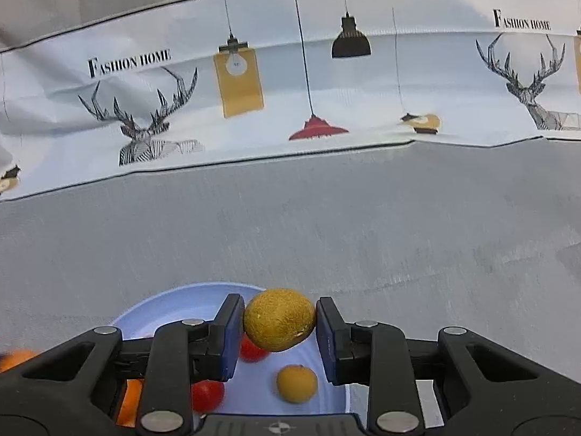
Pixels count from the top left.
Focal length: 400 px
Query: camera to the yellow fruit @ x=297, y=383 distance pls
Use m.
Result: 0.249m
Query: camera to the yellow-brown round fruit @ x=280, y=319 distance pls
Use m.
Result: 0.131m
Query: camera to the grey cloth @ x=392, y=228 distance pls
Use m.
Result: 0.385m
Query: camera to the white printed cloth @ x=285, y=83 distance pls
Use m.
Result: 0.570m
Query: is the yellow fruit @ x=297, y=383 over 0.06m wide
Result: no
